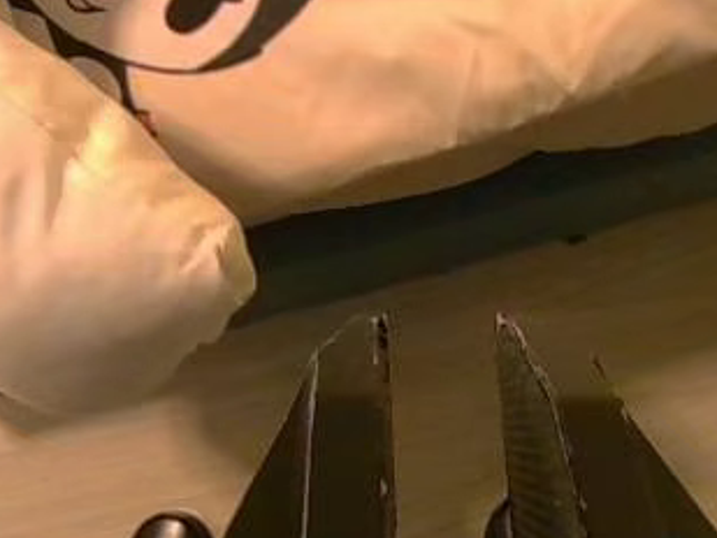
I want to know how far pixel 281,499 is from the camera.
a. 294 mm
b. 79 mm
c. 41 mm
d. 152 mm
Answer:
b
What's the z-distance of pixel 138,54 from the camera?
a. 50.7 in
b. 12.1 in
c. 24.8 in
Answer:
b
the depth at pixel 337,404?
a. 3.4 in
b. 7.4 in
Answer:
a
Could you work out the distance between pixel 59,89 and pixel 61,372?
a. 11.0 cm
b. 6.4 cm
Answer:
b
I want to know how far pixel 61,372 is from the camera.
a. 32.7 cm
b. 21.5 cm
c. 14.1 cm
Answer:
b
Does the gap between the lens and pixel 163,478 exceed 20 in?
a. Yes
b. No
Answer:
a
